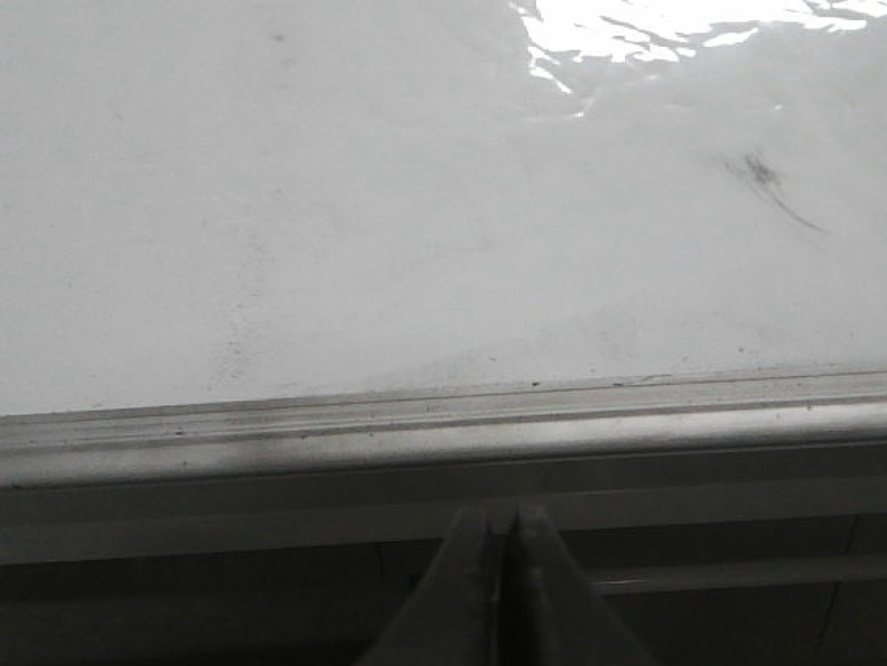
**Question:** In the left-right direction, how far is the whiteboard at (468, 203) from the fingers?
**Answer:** Laterally, the whiteboard at (468, 203) lies away from the gripper tips by 0.7 cm to the left.

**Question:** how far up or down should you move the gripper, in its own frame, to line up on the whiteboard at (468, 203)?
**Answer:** To bring the jaws onto the whiteboard at (468, 203) vertically in the wrist view, the gripper should travel 3.3 cm up.

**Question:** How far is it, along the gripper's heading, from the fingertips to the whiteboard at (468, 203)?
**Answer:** The axial distance from the jaws to the whiteboard at (468, 203) is 11.6 cm.

